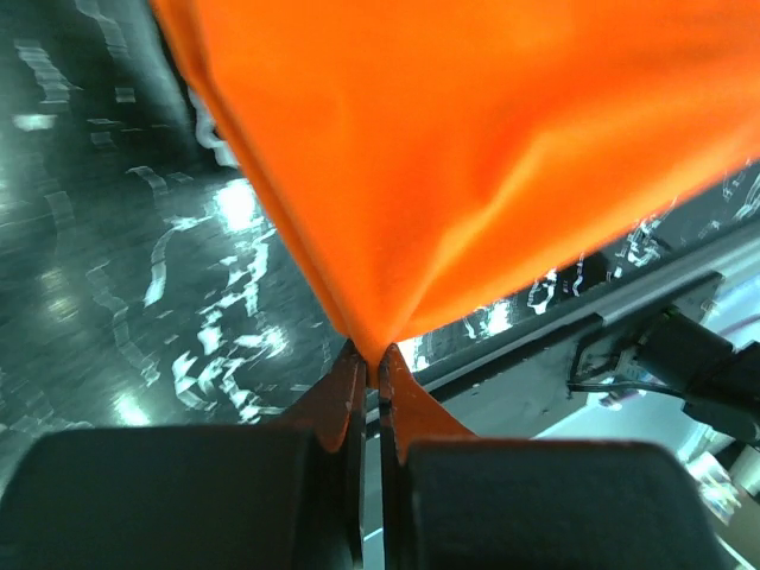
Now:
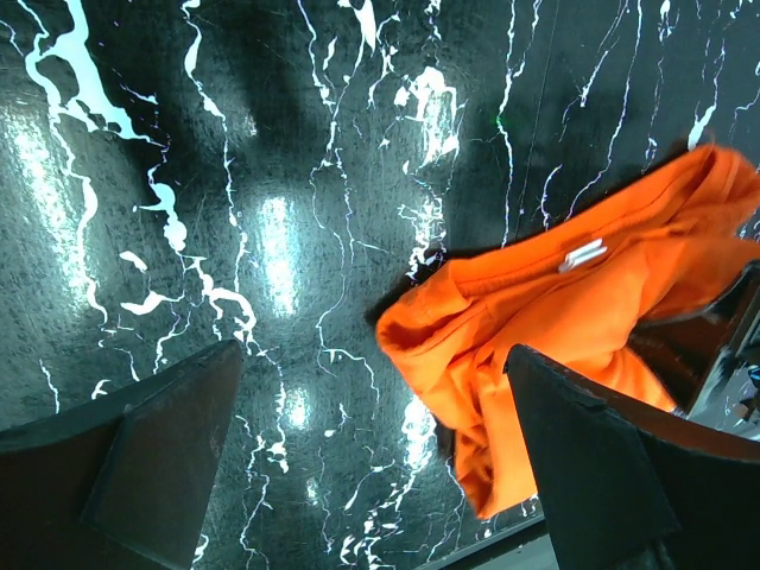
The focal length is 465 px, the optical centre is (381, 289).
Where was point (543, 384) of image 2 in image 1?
on the gripper
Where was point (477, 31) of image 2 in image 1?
out of view
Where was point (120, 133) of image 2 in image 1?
out of view
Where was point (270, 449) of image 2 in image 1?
out of view
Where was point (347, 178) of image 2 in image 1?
out of view
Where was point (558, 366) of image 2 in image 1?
on the gripper
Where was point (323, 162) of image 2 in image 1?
out of view
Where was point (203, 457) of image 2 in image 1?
on the gripper
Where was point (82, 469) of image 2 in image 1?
on the gripper
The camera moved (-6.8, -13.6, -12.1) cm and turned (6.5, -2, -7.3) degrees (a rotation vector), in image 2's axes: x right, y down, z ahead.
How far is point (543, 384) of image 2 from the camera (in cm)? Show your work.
Same point in image 1: it moves with the camera, so can't triangulate
Estimated depth ≈ 11.9 cm
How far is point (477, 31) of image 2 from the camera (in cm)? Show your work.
Same point in image 1: out of view, so can't triangulate
Estimated depth ≈ 19.7 cm
